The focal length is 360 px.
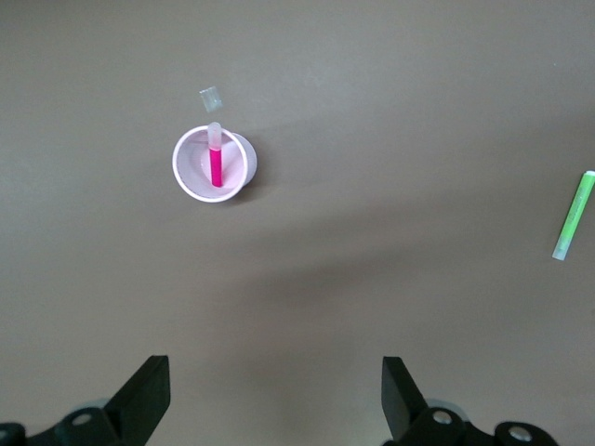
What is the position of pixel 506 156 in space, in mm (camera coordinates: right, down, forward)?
(288, -99, 500)

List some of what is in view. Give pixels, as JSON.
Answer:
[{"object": "small clear scrap", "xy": [211, 96]}]

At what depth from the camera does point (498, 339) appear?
22.04 inches

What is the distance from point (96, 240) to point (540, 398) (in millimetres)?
749

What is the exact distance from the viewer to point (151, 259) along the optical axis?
0.553 meters

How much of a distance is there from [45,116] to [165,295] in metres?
0.312

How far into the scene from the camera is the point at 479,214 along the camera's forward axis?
519 millimetres

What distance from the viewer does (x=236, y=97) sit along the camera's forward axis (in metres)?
0.497

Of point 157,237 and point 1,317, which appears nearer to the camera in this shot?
point 157,237

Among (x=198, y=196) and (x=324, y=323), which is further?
(x=324, y=323)

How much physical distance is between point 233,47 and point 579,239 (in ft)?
1.845

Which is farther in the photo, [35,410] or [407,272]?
[35,410]

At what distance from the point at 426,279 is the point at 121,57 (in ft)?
1.769

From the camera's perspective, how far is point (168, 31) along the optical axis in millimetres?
481

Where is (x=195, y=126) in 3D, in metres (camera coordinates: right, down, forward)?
(-0.148, -0.142, 0.508)

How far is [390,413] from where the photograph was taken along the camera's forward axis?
13.2 centimetres

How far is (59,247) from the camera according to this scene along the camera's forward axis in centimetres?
55.4

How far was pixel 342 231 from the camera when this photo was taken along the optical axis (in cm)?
53.2
